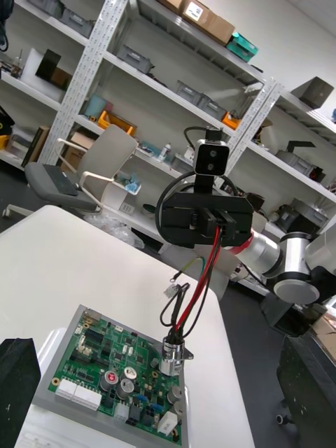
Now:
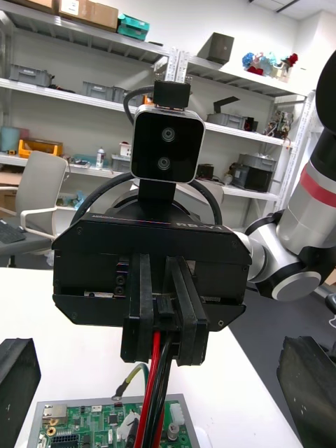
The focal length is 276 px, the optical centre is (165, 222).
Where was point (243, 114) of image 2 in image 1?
[313, 162]
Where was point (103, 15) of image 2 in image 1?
[219, 29]
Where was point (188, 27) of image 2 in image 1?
[293, 64]
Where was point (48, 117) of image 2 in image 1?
[135, 100]
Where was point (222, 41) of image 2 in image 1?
[321, 87]
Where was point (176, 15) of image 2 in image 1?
[286, 49]
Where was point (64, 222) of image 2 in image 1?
[113, 195]
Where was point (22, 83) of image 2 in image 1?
[126, 64]
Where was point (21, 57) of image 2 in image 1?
[133, 41]
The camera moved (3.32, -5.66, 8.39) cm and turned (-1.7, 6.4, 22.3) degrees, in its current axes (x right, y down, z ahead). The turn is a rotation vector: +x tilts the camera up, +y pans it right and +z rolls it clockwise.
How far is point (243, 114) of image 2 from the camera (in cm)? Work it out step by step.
Same point in image 1: (313, 162)
Lens distortion: small
Corrected for the turn = (313, 162) rotated by (1.7, -6.4, -22.3) degrees = (244, 112)
Disparity in y = 112 - 114 = -2 px, too small to triangulate
Depth: about 312.9 cm
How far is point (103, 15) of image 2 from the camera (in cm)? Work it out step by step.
Same point in image 1: (219, 29)
Lens distortion: too large to triangulate
Depth: about 217.6 cm
